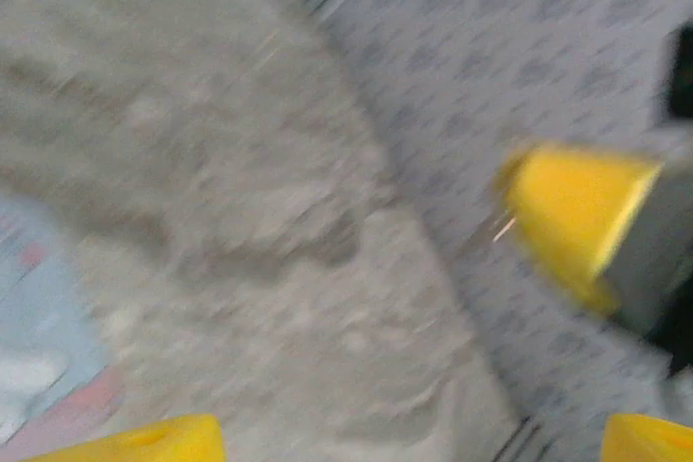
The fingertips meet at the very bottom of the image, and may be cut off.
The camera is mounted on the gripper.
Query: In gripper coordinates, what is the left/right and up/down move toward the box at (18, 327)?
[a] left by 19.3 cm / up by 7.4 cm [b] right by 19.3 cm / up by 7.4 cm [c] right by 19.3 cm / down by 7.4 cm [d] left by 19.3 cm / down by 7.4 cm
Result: d
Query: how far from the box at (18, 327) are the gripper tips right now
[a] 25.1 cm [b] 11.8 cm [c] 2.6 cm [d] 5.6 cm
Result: a
